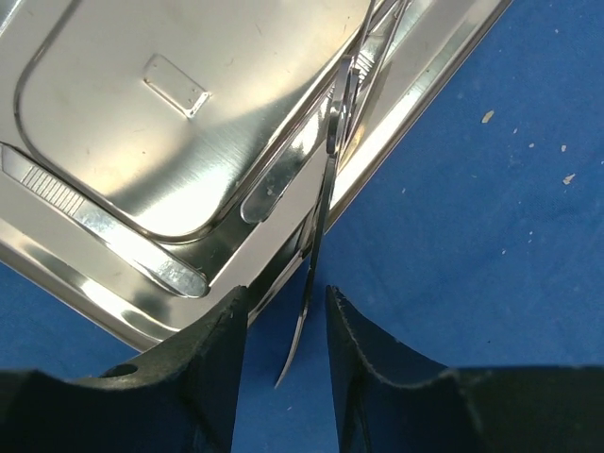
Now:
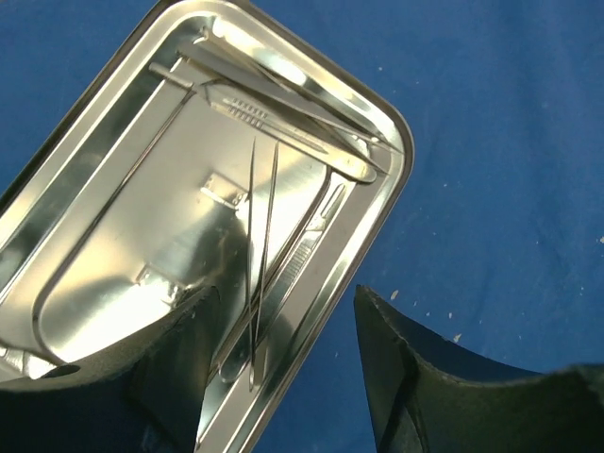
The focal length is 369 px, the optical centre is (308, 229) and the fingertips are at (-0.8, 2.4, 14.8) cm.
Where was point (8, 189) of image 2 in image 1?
out of view
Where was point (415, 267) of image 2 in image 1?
[522, 79]
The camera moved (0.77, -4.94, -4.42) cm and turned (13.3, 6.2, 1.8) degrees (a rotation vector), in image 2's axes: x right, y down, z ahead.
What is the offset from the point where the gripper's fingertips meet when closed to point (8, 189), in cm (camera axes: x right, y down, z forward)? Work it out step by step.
Same point in image 1: out of view, so can't triangulate
Depth by eye ≈ 17.2 cm
Right of the camera ≈ -14.2 cm
Down from the camera ≈ -1.9 cm
Offset = (right, down, depth) - fingertips = (-14.2, -1.9, 17.2) - (-0.8, 2.4, 14.8) = (-13.4, -4.3, 2.4) cm
If I closed now, would that point be between the fingertips? no
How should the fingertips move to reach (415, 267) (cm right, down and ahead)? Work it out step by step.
Same point in image 1: (522, 79)
Lens distortion: small
Corrected for the turn = (522, 79) rotated by (-13.3, -6.2, -1.8) degrees = (457, 172)
Parallax in y = 172 - 267 = -95 px
Pixels from centre = 172 - 229 = -57 px
Depth = (focal length * move down - pixels from centre * move ahead) / parallax = (369 * (-4.94) - (-57) * (-4.42)) / (-95) = (-1822.86 - 251.94) / (-95) = -2074.8 / (-95) = 21.8 cm
Right of the camera = (x - centre x) * depth / focal length = (415 - 308) * 21.8 / 369 = 6.3 cm
Down from the camera = (y - centre y) * depth / focal length = (267 - 229) * 21.8 / 369 = 2.2 cm
Offset = (right, down, depth) - fingertips = (6.3, 2.2, 21.8) - (-0.8, 2.4, 14.8) = (7.1, -0.2, 7.0) cm
If I closed now, would that point be between the fingertips? no
